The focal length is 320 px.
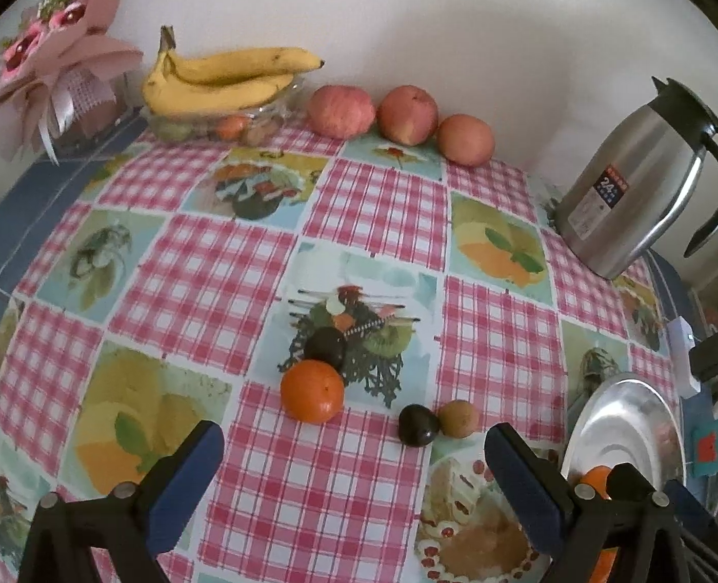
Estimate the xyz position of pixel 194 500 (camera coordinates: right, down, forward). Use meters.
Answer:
(-0.048, 0.059, 0.067)

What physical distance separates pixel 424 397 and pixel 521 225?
23.2cm

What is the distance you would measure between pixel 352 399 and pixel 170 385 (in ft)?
0.394

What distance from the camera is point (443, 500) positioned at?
160 millimetres

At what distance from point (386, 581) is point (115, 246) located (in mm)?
334

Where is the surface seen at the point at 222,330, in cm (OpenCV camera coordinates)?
(-9.3, 2.5, 19.8)

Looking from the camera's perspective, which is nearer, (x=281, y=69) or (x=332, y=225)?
(x=332, y=225)

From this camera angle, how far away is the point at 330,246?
0.250m

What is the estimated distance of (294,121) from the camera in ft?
1.197

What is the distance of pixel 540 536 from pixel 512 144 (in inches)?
17.92

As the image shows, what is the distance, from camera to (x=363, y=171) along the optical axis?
0.312 metres

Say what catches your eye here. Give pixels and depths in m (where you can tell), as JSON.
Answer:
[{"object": "steel jug", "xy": [622, 185]}, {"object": "dark plum", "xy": [326, 348], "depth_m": 0.185}, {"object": "checked tablecloth", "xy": [371, 211], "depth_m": 0.277}, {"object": "orange", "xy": [312, 390], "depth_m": 0.159}, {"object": "kiwi", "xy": [458, 419], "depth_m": 0.170}]

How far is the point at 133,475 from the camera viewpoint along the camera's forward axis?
0.133m

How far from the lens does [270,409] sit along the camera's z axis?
0.176 metres

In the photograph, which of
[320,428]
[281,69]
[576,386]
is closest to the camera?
[320,428]

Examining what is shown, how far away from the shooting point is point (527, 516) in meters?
0.064

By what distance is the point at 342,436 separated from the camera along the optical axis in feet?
0.573

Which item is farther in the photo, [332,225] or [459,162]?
[459,162]
